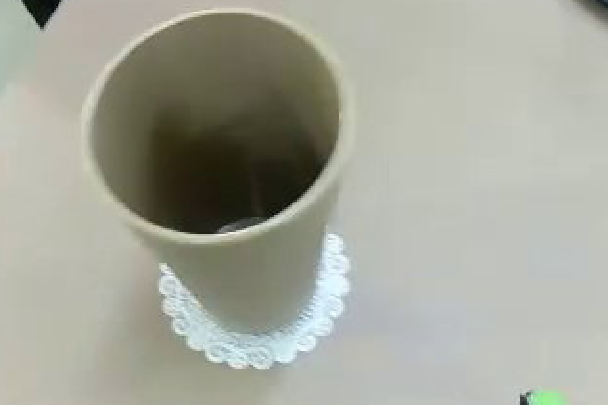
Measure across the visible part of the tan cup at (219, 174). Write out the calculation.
Real size ≈ 8.4 cm
Edges: (146, 245), (335, 65)
Apparent size = √((335 - 146)² + (245 - 65)²) = 261 px
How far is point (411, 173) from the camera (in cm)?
38.3
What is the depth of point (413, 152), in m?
0.39
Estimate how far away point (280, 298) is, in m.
0.29
